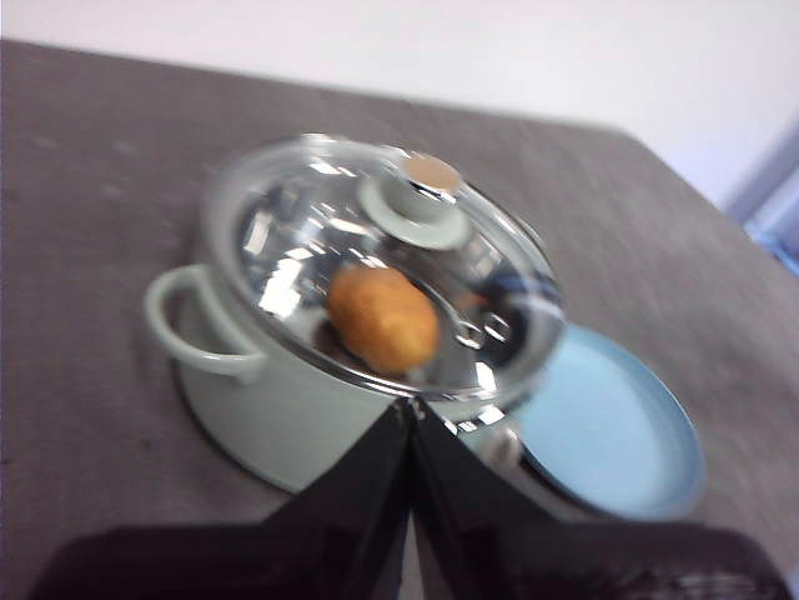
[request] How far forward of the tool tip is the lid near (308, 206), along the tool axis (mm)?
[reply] about 296 millimeters
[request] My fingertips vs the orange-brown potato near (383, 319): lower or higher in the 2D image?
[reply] lower
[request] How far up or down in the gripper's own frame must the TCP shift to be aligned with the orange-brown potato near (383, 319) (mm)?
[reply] down: 66 millimeters
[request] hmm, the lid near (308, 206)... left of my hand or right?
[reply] left
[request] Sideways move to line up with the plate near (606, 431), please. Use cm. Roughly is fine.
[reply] right: 17 centimeters
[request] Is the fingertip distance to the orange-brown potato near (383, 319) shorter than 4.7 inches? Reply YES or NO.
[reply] NO
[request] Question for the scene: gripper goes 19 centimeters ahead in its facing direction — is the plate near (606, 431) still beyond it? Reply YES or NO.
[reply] YES
